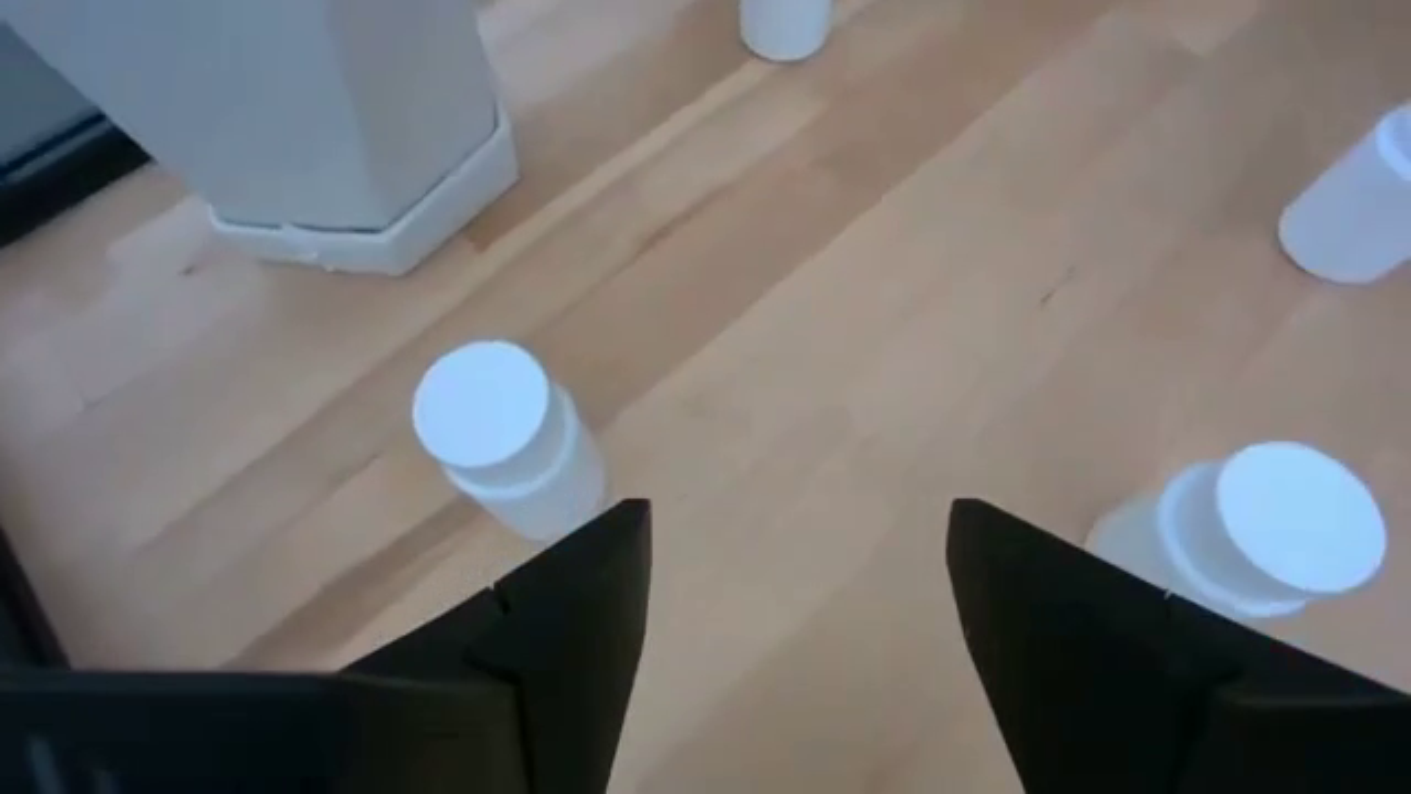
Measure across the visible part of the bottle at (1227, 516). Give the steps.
Actual span ≈ 3.8 cm
Edge pixels: (1206, 462), (1267, 616)
Span in pixels = √((1267 - 1206)² + (616 - 462)²) = 166 px
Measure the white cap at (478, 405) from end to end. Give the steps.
Actual span ≈ 3.3 cm
Edge pixels: (424, 442), (539, 365)
Span in pixels = √((539 - 424)² + (442 - 365)²) = 138 px
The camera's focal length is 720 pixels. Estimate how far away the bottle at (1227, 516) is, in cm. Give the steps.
Depth = focal length · actual span / span in pixels = 720 · 3.8 / 166 = 16.5 cm
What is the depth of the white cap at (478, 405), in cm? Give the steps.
Depth = focal length · actual span / span in pixels = 720 · 3.3 / 138 = 17.2 cm
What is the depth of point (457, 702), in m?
0.048
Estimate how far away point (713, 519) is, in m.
0.235
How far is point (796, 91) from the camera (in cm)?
30.7
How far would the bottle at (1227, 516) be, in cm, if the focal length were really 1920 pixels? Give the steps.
Depth = focal length · actual span / span in pixels = 1920 · 3.8 / 166 = 44.0 cm
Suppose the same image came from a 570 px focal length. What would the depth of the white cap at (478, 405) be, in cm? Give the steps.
Depth = focal length · actual span / span in pixels = 570 · 3.3 / 138 = 13.6 cm
